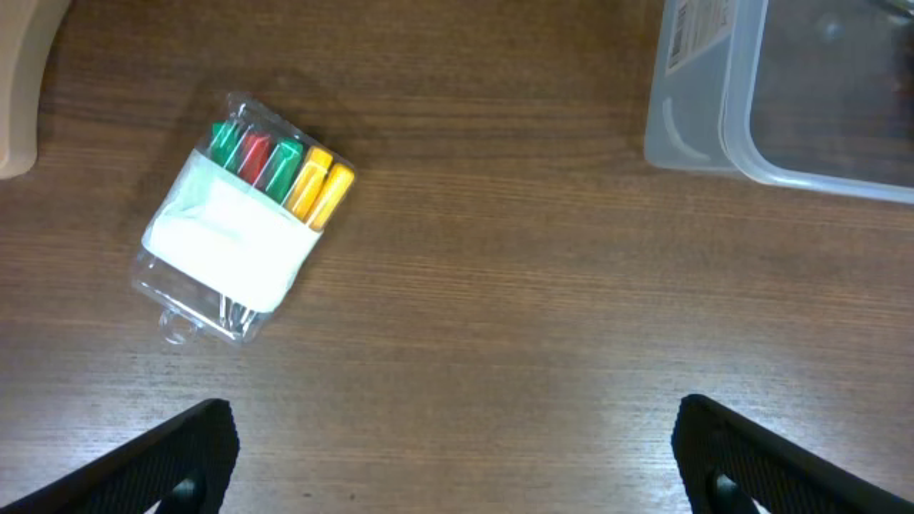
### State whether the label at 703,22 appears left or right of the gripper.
right

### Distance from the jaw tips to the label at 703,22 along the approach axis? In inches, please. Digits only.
5.7

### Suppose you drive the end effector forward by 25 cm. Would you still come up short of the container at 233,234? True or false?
false

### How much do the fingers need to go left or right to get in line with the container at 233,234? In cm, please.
10.6 left

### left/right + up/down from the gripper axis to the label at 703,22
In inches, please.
4.0 right; 3.0 up

